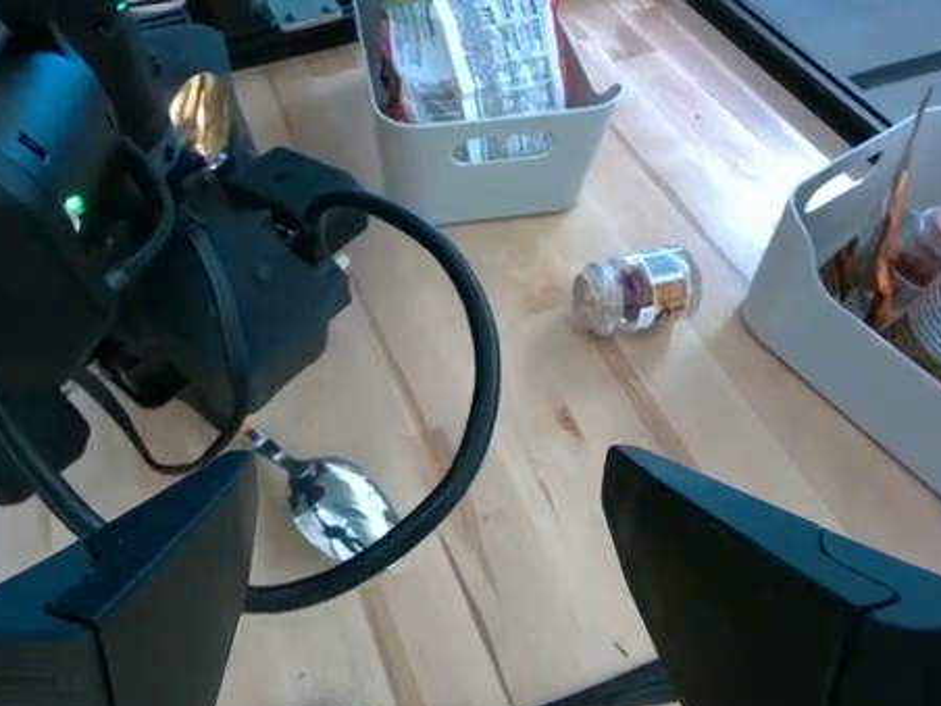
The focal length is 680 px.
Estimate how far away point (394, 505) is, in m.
0.325
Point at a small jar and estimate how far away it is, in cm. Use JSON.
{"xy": [638, 290], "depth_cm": 34.6}
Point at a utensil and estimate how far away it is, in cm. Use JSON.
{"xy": [346, 513], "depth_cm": 30.7}
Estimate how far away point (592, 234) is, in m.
0.416
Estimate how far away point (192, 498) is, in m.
0.087
